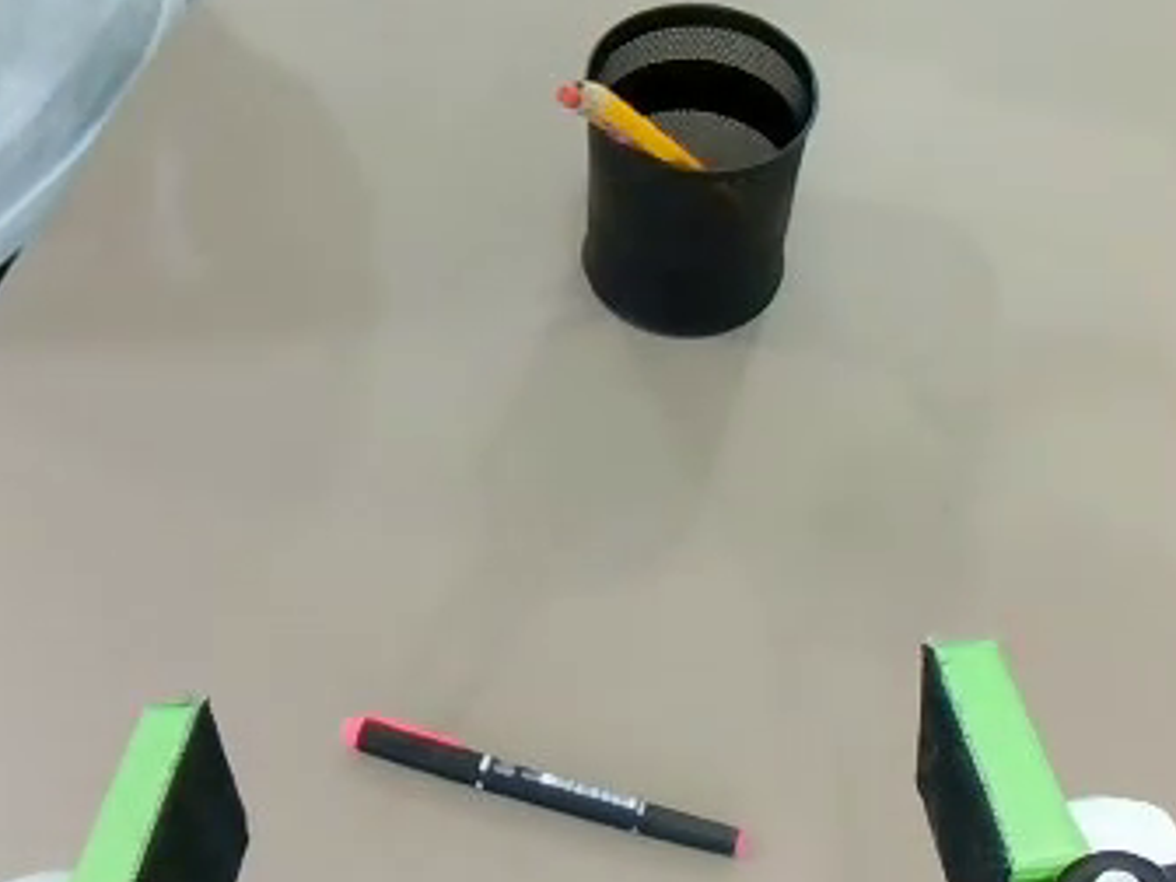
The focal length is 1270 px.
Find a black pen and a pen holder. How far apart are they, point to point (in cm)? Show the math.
Black pen: at (376, 736), depth ~ 40.4 cm
Pen holder: at (684, 246), depth ~ 45.1 cm
Difference in the image plane ~ 19.5 cm
Depth difference = 45.1 - 40.4 = 4.7 cm
Straight-line distance = sqrt(difference in the image plane**2 + depth difference**2) = sqrt(19.5**2 + 4.7**2) = 20.1 cm
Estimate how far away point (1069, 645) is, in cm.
42.3
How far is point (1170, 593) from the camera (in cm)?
43.0
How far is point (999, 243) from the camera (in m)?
0.519
